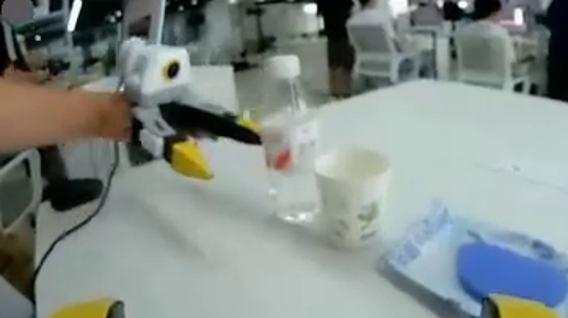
The overall length of the white paper cup works out to 9.8 centimeters.
Side to side, the width of the white paper cup is about 5.8 centimeters.
